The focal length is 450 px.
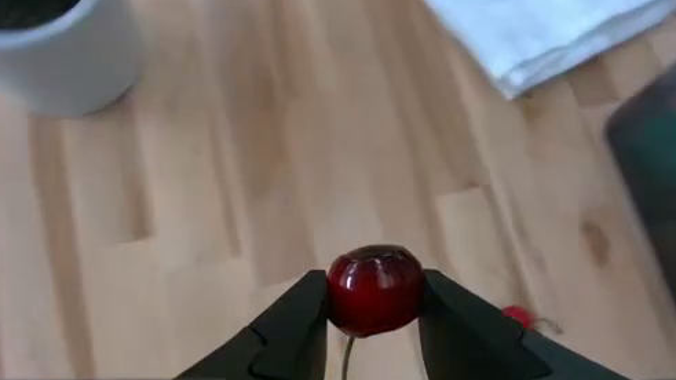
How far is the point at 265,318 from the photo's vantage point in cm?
7.7

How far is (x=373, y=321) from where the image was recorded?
97 mm

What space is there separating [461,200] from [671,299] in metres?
0.167

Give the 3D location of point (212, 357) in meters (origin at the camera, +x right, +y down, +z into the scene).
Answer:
(-0.018, 0.024, 0.063)

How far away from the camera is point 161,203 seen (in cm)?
27.2

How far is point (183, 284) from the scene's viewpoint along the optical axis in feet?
0.852

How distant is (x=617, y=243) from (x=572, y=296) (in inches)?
2.23

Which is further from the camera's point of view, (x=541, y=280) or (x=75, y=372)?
(x=541, y=280)

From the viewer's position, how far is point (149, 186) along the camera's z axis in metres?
0.274

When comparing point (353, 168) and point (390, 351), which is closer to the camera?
point (390, 351)

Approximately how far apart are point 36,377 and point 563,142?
372 millimetres

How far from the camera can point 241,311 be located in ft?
0.853

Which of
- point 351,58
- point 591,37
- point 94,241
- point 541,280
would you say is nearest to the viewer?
point 94,241

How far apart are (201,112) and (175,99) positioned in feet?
0.061

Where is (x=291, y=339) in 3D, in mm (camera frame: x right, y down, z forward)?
(-7, 24, 69)

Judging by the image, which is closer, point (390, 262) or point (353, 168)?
point (390, 262)

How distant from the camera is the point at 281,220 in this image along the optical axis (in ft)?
0.921

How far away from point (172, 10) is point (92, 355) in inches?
9.00

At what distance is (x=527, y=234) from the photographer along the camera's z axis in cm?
30.5

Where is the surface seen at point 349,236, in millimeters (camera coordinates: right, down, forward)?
(7, 30, 285)

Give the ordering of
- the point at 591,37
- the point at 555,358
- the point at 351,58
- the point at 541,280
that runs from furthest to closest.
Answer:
1. the point at 591,37
2. the point at 351,58
3. the point at 541,280
4. the point at 555,358

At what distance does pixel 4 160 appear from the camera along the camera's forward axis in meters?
0.265

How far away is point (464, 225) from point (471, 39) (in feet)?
0.448
